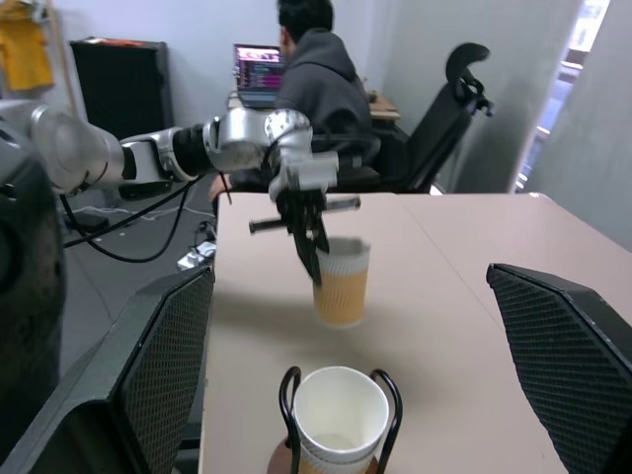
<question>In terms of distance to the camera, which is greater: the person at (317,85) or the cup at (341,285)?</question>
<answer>The person</answer>
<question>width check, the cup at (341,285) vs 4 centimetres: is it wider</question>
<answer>Yes</answer>
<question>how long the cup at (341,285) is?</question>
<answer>10.4 centimetres</answer>
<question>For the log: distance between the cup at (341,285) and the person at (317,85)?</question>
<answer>95.6 centimetres</answer>
